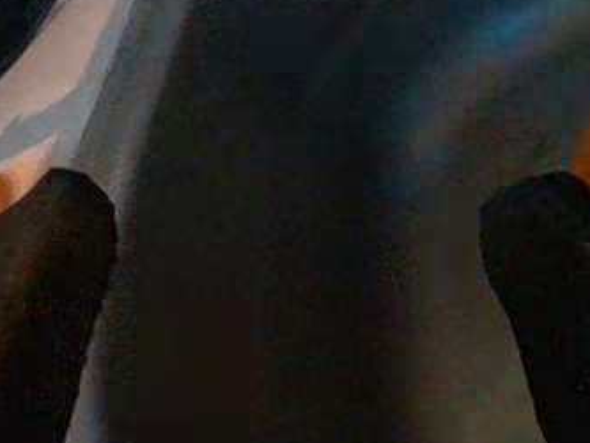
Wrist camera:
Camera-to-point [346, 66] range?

About 36.5 cm.

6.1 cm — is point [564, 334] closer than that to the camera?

no

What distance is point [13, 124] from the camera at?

It's roughly 37.0 cm from the lens.

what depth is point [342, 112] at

About 36.2 cm.

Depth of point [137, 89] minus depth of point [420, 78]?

Around -10.8 cm, I think.

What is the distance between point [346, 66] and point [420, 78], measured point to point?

4.6 cm or so.

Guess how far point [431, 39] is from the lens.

Maybe 38.0 cm.

